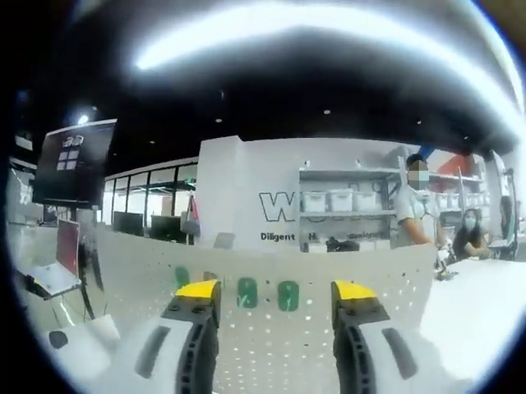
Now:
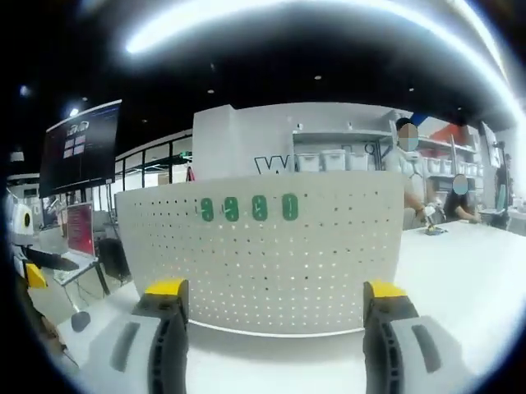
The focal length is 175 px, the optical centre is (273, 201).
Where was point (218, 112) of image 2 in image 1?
[225, 143]
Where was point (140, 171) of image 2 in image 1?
[144, 190]
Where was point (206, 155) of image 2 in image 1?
[211, 187]
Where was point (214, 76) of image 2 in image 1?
[220, 104]
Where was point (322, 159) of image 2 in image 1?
[329, 198]
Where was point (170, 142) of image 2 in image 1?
[176, 167]
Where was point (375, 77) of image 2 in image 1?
[384, 111]
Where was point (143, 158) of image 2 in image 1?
[148, 178]
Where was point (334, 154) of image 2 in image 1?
[341, 194]
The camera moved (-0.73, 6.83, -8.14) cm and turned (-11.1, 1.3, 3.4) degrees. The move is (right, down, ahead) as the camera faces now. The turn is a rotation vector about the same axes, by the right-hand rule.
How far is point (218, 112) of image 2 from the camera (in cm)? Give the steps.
In image 1: (225, 143)
Lens distortion: too large to triangulate
Estimated depth ≈ 261.1 cm
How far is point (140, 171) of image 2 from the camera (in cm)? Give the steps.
In image 1: (144, 190)
Lens distortion: too large to triangulate
Estimated depth ≈ 383.8 cm
